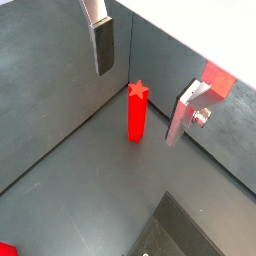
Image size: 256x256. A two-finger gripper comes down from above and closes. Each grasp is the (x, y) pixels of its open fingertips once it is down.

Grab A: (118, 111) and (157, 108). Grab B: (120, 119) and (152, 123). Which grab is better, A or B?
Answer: A

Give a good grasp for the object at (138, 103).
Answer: [[122, 103], [152, 107]]

